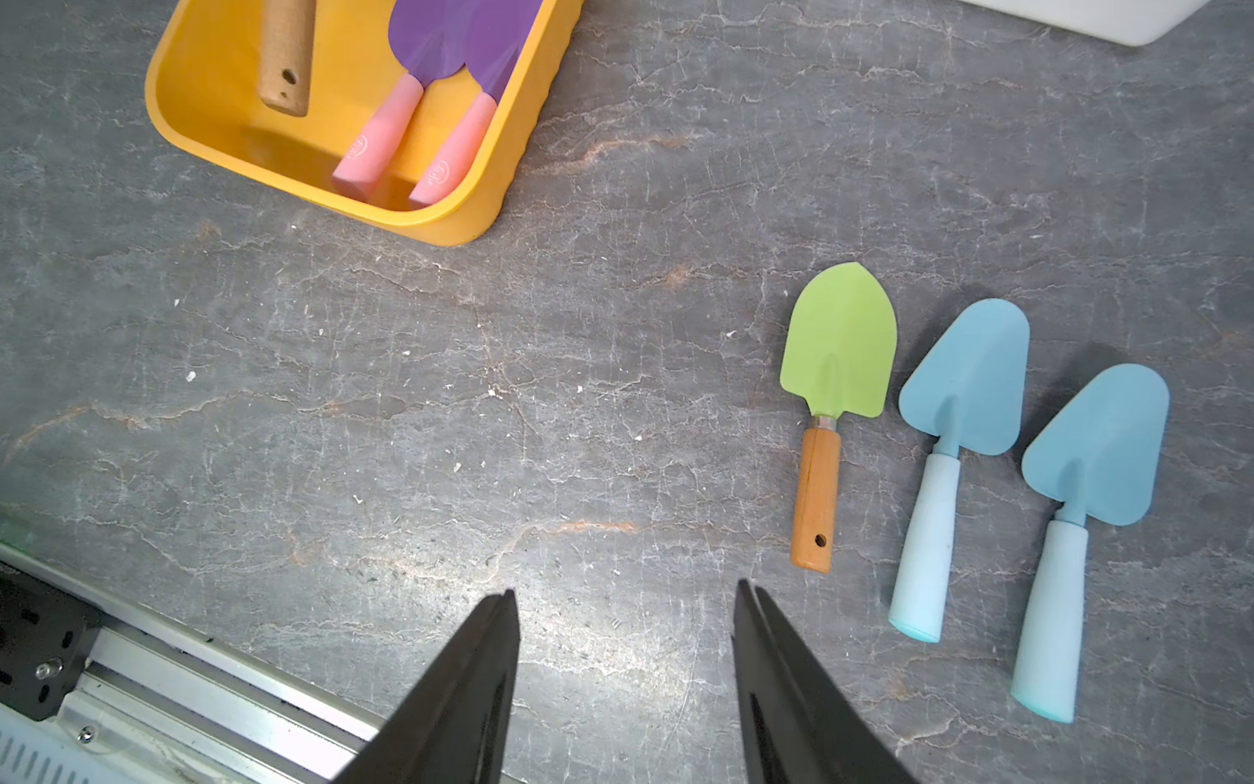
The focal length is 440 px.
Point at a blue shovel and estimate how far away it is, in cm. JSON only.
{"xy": [960, 401], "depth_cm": 28.6}
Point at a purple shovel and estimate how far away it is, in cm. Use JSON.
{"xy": [490, 50], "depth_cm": 34.7}
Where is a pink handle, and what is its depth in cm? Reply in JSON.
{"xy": [359, 172], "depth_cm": 30.8}
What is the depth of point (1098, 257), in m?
0.303
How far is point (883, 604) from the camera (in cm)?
28.3
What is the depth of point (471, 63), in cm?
34.6
